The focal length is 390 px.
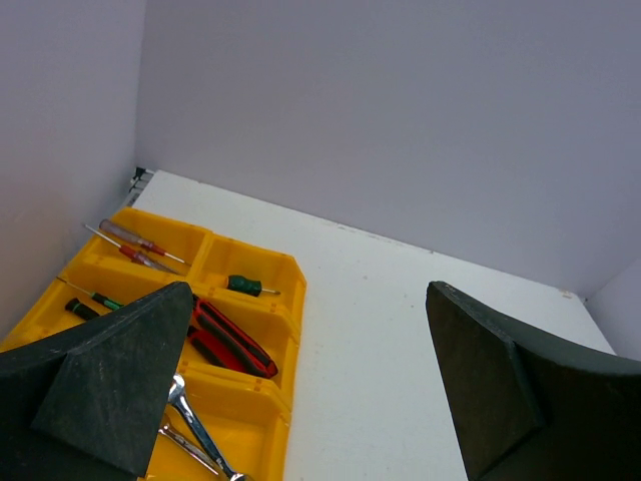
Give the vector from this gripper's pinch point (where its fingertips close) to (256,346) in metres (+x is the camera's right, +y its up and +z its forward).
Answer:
(-0.084, -0.120, 0.382)

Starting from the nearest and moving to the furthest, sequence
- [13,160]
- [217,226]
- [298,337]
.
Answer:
[13,160] < [298,337] < [217,226]

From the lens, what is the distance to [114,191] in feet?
2.398

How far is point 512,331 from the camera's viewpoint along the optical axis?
9.2cm

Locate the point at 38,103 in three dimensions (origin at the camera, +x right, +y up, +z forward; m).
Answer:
(-0.315, 0.157, 0.427)

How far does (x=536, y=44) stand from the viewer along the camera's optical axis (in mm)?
664

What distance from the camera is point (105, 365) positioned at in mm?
92

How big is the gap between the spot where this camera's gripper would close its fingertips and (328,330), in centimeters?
52.1

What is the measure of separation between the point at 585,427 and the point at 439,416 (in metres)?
0.606

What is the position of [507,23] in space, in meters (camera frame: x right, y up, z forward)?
(0.307, 0.371, 0.645)

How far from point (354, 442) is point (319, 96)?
58.0 cm

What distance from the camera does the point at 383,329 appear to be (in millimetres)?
700

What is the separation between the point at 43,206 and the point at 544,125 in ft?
2.798

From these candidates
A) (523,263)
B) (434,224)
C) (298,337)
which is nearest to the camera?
(298,337)

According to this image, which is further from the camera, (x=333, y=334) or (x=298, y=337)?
(x=333, y=334)

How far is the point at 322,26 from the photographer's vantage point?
0.652 metres

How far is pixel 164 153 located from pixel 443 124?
1.847ft

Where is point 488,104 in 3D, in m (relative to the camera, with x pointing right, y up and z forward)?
(0.311, 0.266, 0.732)

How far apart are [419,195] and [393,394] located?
1.436ft

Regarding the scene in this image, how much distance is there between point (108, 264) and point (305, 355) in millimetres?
308

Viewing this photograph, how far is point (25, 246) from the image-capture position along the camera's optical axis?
47.9cm

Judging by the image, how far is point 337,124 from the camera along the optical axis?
0.761 metres

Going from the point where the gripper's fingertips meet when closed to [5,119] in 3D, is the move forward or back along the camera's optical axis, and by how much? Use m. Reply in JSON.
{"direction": "forward", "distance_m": 0.234}

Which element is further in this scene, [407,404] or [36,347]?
[407,404]

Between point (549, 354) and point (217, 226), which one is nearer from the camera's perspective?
point (549, 354)

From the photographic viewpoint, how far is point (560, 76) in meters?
0.698

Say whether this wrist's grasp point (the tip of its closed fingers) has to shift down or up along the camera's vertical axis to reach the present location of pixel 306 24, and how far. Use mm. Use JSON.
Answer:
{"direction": "up", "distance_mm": 386}
